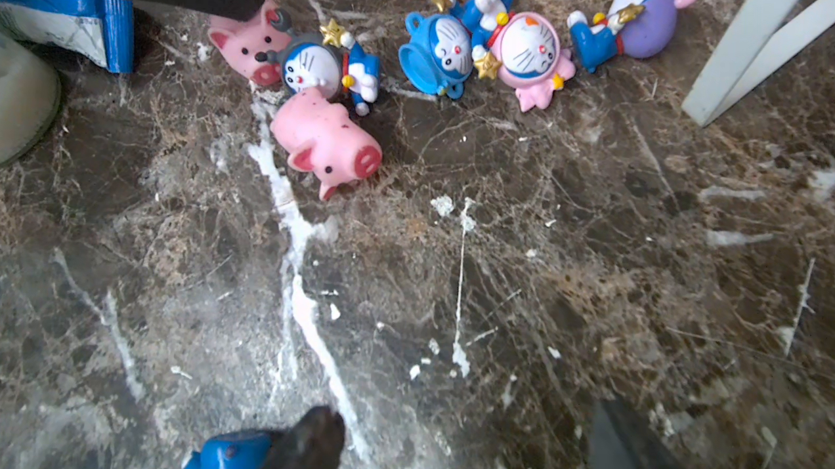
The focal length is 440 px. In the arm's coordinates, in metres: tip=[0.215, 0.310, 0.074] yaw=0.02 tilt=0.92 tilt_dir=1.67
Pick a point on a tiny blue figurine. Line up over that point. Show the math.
Tiny blue figurine: at (224, 464)
Where the gripper would land: (488, 415)
Error right in the image ≈ -0.080 m
Error up in the image ≈ -0.013 m
Image right, in the arm's axes = (cos(yaw), sin(yaw)) = (cos(0.02), sin(0.02)) = (1.000, 0.020)
Image up, in the arm's axes = (-sin(yaw), cos(yaw)) = (-0.020, 1.000)
Move = error right × image right + error up × image up = -0.080 × (1.000, 0.020) + (-0.013) × (-0.020, 1.000) = (-0.080, -0.015) m
Target = tip + move = (0.215, 0.310) + (-0.080, -0.015) = (0.135, 0.295) m
Distance to move = √((-0.080)² + (-0.015)²) = 0.081 m
Lined up before the move (within 0.02 m)? 0.081 ≥ 0.02, so no
